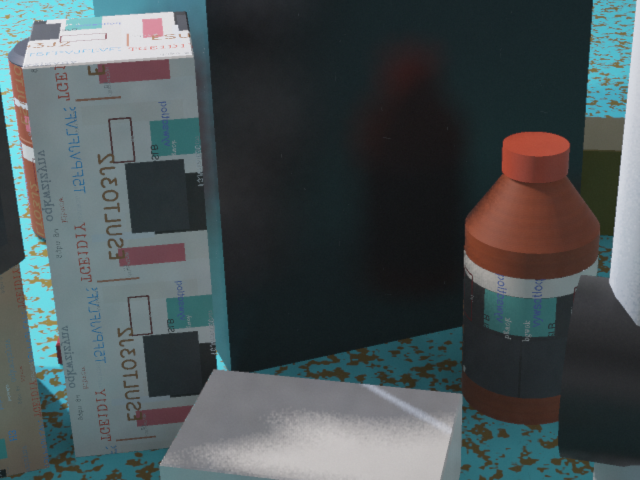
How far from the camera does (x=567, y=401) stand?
41.4 cm

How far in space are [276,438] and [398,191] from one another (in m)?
0.167

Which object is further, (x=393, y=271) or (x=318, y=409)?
(x=393, y=271)

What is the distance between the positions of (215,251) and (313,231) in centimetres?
5.0

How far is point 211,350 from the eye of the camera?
580mm

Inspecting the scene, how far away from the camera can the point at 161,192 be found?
543 mm

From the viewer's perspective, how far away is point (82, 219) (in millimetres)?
544

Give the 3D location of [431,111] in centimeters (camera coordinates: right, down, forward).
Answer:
(5.5, -6.4, 63.3)

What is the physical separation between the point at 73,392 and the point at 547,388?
22.0 centimetres

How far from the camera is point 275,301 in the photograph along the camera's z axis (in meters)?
0.647

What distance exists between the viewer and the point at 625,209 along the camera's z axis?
1.353ft

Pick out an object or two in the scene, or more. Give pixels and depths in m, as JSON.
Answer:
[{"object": "box", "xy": [123, 222], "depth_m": 0.547}]

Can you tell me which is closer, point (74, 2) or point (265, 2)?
point (265, 2)

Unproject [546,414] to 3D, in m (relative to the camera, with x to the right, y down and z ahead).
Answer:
(0.108, 0.083, 0.607)

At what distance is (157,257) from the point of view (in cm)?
55.6

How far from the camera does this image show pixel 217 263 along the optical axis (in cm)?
64.0

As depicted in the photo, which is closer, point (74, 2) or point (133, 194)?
point (133, 194)

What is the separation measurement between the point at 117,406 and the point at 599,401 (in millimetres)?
255
